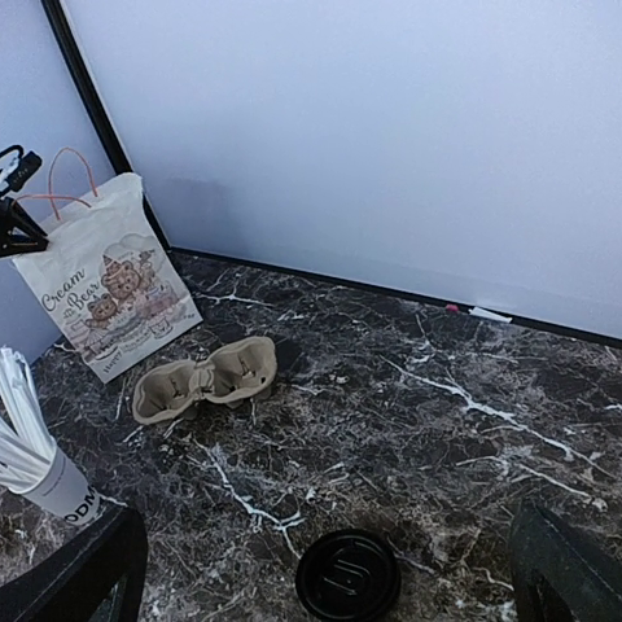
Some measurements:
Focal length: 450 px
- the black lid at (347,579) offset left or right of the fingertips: 18 mm to the right
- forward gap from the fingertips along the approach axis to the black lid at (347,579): 144 mm
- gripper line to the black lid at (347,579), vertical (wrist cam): 271 mm down
